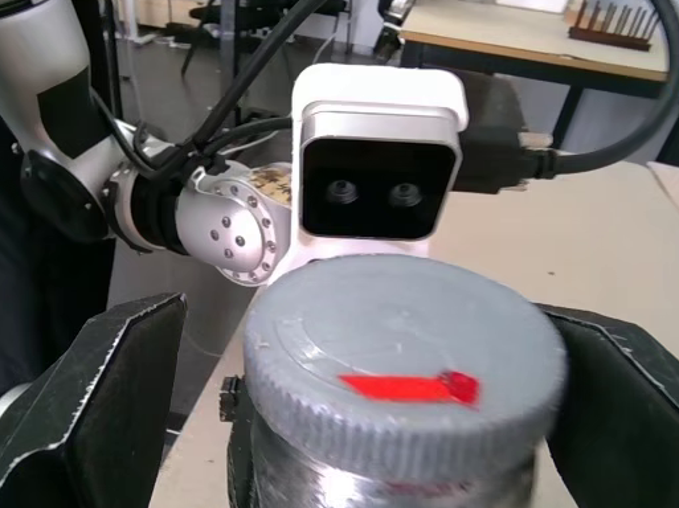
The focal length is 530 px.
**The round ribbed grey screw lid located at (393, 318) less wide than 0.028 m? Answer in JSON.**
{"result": false}

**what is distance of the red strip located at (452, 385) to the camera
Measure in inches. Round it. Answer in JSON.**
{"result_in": 3}

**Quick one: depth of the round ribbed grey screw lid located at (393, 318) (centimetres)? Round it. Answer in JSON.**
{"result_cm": 8}

